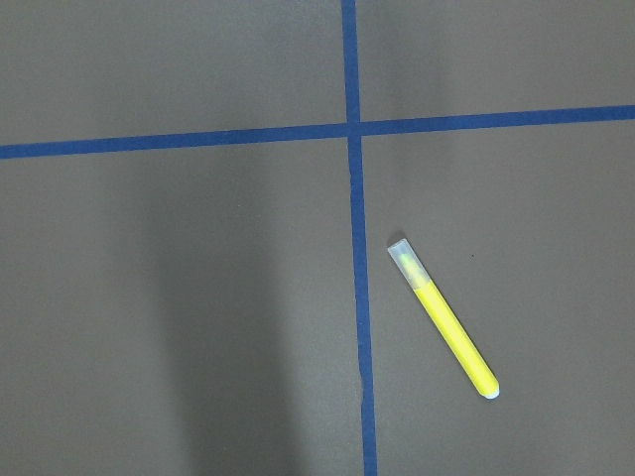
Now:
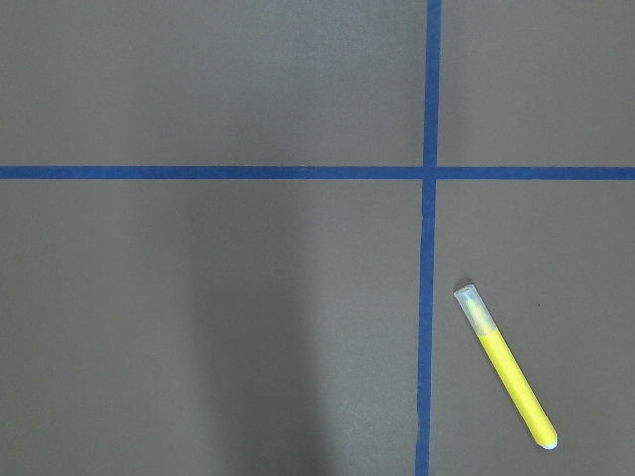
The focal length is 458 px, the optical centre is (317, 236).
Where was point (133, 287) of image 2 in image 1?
[60, 267]
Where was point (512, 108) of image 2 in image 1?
[431, 59]
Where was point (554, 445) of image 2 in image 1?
[496, 394]
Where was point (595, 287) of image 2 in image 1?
[525, 232]
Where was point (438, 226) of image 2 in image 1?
[366, 183]
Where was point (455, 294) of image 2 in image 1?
[388, 249]
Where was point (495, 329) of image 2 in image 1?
[430, 282]
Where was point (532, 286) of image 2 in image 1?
[463, 236]
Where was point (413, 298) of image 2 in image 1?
[347, 258]
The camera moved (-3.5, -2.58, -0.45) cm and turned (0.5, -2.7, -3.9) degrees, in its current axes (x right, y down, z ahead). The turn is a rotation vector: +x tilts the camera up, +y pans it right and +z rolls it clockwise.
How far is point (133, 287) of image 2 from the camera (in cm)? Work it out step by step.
In image 1: (60, 267)
Lens distortion: small
Without the rotation = (60, 267) rotated by (-0.5, 2.7, 3.9) degrees = (86, 254)
Shift in x = 86 - 133 = -47 px
Pixels from centre = 86 - 317 = -231 px
Depth = (focal length * move right - pixels from centre * move ahead) / shift = (458 * (-3.5) - (-231) * (-0.45)) / (-47) = (-1603 - 103.95) / (-47) = -1706.95 / (-47) = 36.3 cm
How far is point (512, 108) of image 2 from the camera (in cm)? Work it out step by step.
In image 1: (431, 59)
Lens distortion: small
Without the rotation = (431, 59) rotated by (-0.5, 2.7, 3.9) degrees = (466, 70)
Shift in x = 466 - 512 = -46 px
Pixels from centre = 466 - 317 = 149 px
Depth = (focal length * move right - pixels from centre * move ahead) / shift = (458 * (-3.5) - 149 * (-0.45)) / (-46) = (-1603 - (-67.05)) / (-46) = -1535.95 / (-46) = 33.4 cm
